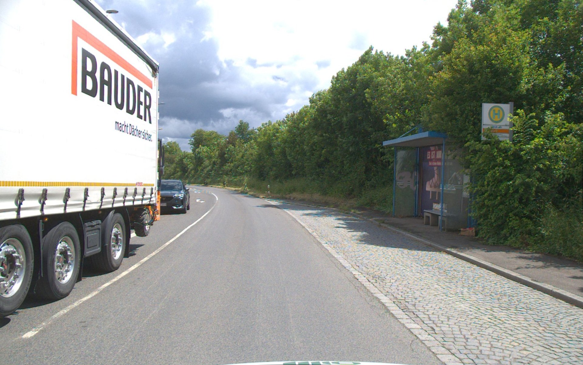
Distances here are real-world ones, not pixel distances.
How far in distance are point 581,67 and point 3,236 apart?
557 inches

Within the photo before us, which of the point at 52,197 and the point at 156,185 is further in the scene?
the point at 156,185

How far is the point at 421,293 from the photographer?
6883 millimetres

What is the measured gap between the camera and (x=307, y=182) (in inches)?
1595

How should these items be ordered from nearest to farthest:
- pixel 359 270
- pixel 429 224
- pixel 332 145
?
pixel 359 270 < pixel 429 224 < pixel 332 145

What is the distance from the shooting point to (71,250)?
6584 mm

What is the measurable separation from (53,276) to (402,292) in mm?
4604

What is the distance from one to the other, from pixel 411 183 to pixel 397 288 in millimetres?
12727

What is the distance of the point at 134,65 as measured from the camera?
8.96 m

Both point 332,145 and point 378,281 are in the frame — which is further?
point 332,145

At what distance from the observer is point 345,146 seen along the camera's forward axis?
2900 centimetres

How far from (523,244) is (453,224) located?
331 cm

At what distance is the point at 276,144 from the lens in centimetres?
4731

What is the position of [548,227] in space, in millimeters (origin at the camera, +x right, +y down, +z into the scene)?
(5646, 1033, 10993)

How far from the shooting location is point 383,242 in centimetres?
1245

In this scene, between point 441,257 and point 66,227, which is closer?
point 66,227

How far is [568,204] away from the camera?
10.2 meters

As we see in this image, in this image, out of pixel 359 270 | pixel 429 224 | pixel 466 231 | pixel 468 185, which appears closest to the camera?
pixel 359 270

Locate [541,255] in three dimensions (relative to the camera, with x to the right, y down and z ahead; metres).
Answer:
(5.03, 1.49, 10.07)

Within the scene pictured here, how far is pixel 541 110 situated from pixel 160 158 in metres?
9.54

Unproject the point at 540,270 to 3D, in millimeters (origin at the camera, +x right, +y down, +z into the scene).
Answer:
(4222, 1502, 8480)

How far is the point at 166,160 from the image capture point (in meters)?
12.2

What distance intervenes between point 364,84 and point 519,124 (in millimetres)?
15970
